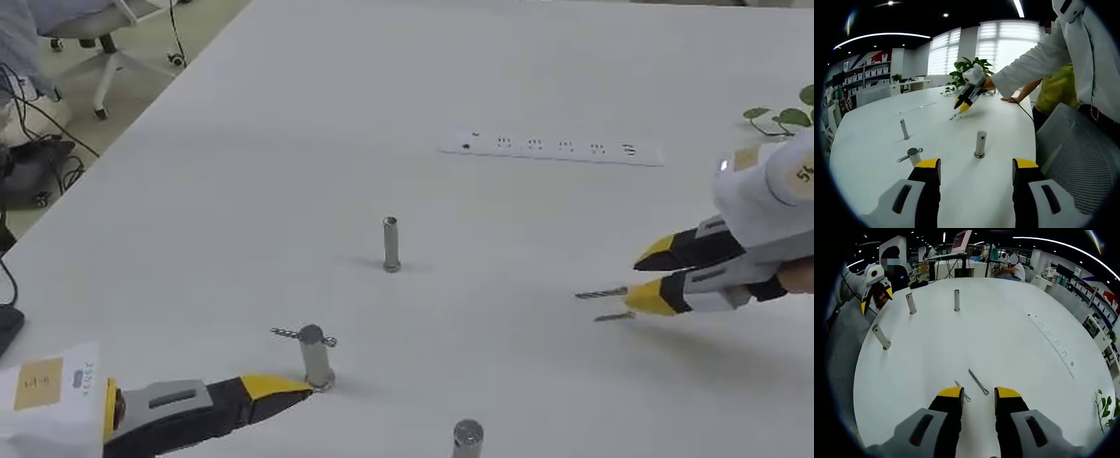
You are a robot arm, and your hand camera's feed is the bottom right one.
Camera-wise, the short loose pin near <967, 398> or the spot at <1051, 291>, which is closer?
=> The short loose pin near <967, 398> is in front.
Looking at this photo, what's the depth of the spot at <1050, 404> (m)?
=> 0.124 m, roughly.
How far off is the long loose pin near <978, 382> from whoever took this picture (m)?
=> Somewhere near 0.151 m.
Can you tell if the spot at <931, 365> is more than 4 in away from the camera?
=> yep
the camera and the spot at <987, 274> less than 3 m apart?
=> yep
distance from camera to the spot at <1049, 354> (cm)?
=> Maybe 20.1 cm.
